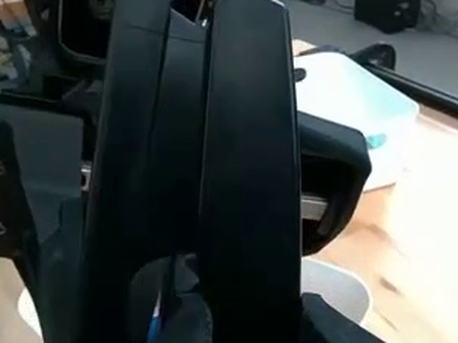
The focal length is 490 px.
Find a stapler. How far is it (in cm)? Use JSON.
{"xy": [226, 197], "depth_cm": 10.0}
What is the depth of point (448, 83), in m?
2.681
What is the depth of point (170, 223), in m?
0.104
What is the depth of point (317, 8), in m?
3.978
